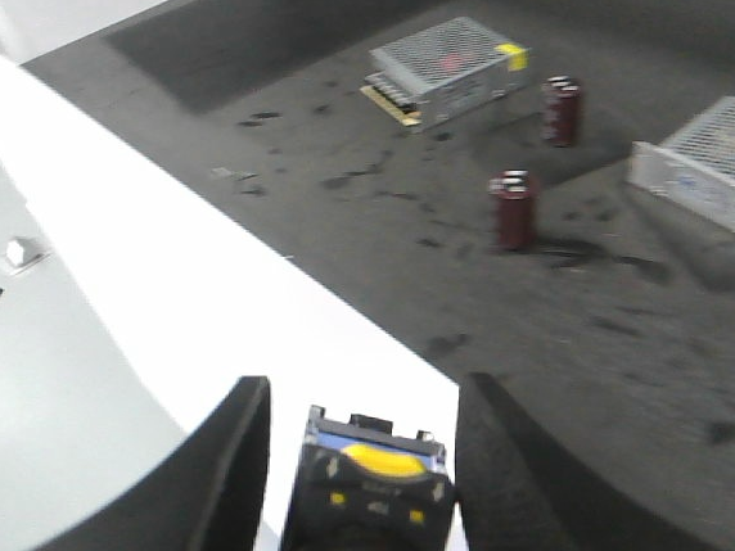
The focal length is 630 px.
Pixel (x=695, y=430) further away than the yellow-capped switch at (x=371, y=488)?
Yes
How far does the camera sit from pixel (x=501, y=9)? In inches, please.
Roughly 29.0 in.
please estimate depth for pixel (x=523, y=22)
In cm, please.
Estimated at 70.6 cm.
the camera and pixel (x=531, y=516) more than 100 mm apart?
No
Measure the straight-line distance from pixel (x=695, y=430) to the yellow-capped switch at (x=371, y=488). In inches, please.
~11.9 in
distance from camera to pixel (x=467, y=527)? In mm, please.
111 mm, roughly.
